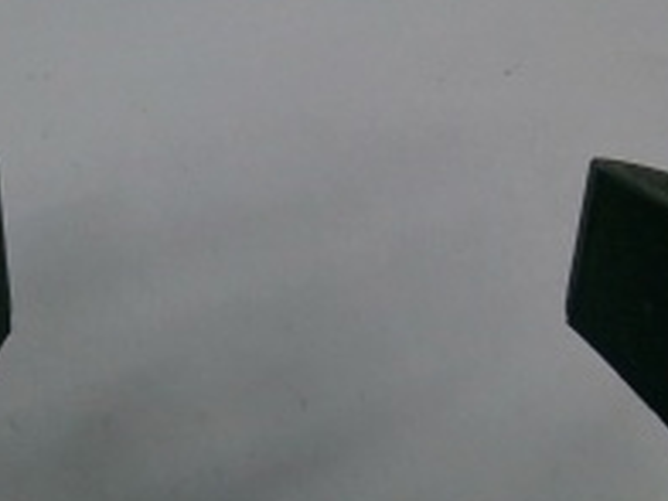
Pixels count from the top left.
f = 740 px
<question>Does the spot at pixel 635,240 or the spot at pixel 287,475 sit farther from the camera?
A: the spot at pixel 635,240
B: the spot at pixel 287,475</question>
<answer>B</answer>
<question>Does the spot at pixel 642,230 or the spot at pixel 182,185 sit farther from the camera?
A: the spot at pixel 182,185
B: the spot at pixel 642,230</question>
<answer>A</answer>
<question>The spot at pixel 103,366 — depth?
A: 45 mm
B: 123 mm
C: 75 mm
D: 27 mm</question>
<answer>B</answer>
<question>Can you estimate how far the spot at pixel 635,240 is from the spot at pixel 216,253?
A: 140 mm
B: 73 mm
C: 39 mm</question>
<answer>B</answer>
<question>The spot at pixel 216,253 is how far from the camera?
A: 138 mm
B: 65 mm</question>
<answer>A</answer>
